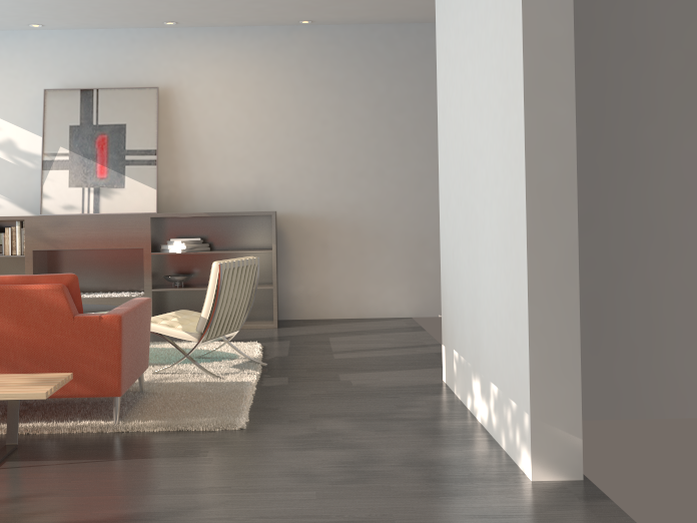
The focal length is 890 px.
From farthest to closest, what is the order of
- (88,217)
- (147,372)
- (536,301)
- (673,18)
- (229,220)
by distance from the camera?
(229,220)
(88,217)
(147,372)
(673,18)
(536,301)

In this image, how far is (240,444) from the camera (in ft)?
14.7

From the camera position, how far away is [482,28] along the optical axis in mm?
4545

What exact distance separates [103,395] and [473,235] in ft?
7.16

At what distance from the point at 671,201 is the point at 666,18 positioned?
0.99 metres

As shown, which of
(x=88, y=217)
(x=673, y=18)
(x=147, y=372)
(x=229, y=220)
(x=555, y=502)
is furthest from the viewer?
(x=229, y=220)

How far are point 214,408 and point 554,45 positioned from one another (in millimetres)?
2770

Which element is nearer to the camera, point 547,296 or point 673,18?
point 547,296

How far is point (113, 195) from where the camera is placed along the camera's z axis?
900cm

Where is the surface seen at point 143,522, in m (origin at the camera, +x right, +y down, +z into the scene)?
(-0.77, 0.98, 3.38)

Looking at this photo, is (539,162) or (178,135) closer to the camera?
(539,162)

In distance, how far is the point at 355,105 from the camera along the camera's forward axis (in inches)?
372

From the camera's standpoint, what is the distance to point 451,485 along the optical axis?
3821mm

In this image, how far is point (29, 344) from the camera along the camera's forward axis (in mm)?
4634

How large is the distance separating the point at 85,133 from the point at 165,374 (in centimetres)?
388

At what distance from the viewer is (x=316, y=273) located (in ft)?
31.2

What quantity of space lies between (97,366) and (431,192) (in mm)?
5486

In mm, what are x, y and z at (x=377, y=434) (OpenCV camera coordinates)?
(144, 890, 4676)

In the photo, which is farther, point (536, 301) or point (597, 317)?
point (597, 317)

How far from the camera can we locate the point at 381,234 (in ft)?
31.3

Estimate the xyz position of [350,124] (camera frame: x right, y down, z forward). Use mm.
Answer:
(16, -1463, 9449)

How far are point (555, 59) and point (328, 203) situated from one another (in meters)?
5.81

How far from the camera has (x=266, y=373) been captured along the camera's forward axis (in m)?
6.42
